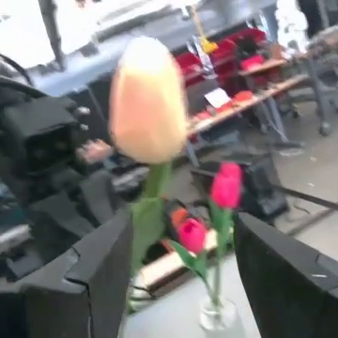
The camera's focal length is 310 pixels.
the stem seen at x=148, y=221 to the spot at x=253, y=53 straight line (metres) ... 4.9
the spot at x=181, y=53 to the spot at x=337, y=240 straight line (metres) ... 3.5
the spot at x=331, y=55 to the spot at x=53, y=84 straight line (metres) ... 3.8
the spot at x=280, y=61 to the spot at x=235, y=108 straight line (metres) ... 0.9
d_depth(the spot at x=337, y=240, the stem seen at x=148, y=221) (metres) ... 1.8
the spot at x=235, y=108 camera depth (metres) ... 3.3
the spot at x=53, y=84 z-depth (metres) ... 4.6
